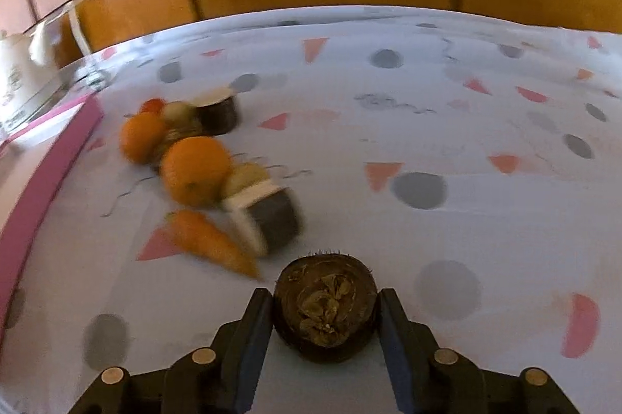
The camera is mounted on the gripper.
The cloth at pixel column 504, row 180 lies at roughly 17.1 cm from the camera.
Side to side, the width of the dark brown fruit at pixel column 326, row 311 is about 3.5 cm.
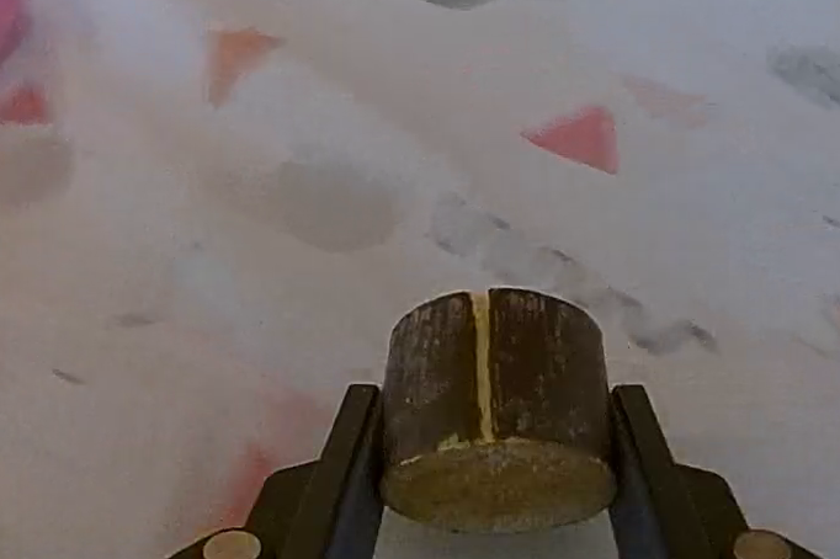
The dark cut stub at pixel column 499, row 435 lies at roughly 9.3 cm from the camera.
Side to side, the width of the dark cut stub at pixel column 499, row 435 is about 3.1 cm.
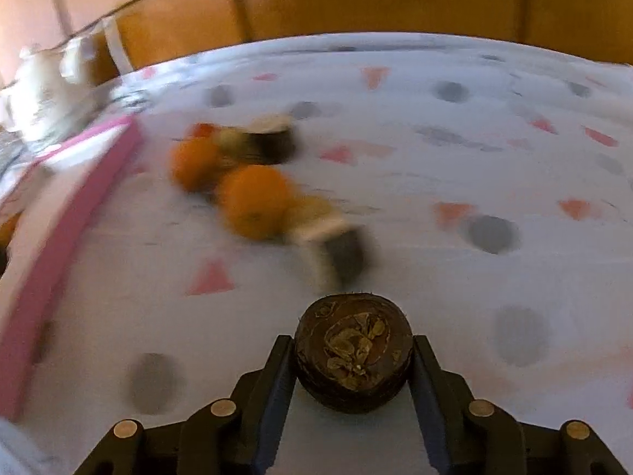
The dark brown round fruit at pixel column 353, row 342 lies at roughly 10.4 cm from the camera.
Side to side, the width of the dark brown round fruit at pixel column 353, row 342 is about 3.8 cm.
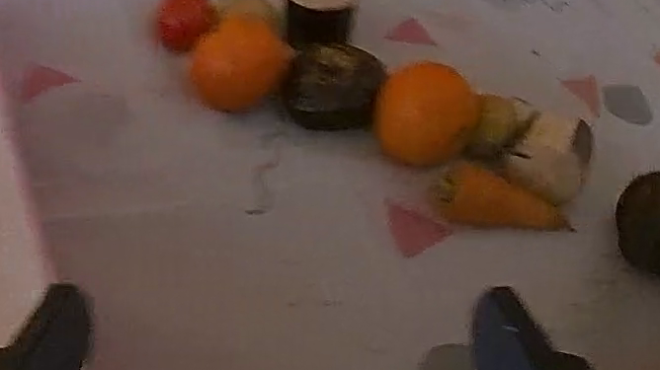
The tomato at pixel column 188, row 15 lies at roughly 26.6 cm from the camera.
Side to side, the width of the big orange at pixel column 424, row 117 is about 3.8 cm.
